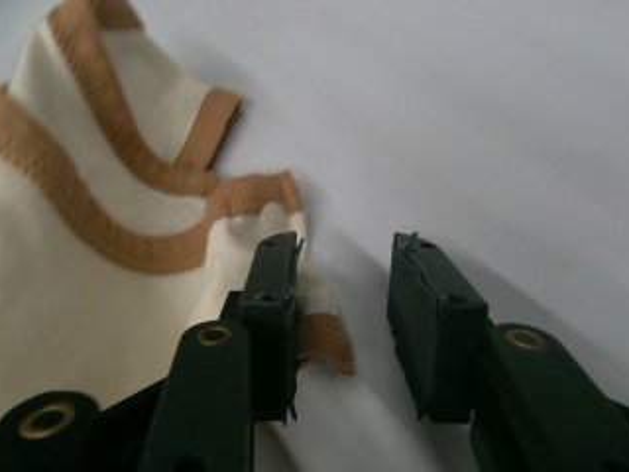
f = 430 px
Q: quick check: pixel [260, 136] or pixel [268, 380] closer to cam?
A: pixel [268, 380]
Q: Work out how far pixel [260, 136] is from pixel [61, 24]. [cm]
A: 6.4cm
Q: How far away does pixel [339, 372] sit from the point where this was shot? [cm]
A: 10.9cm
Q: Depth reading at pixel [364, 451]? [cm]
A: 10.1cm
Q: depth of pixel [148, 105]
[cm]
A: 13.2cm
Q: the depth at pixel [61, 24]? [cm]
A: 11.1cm
Q: How far into the scene is pixel [287, 185], counting from the camera? [cm]
A: 12.8cm
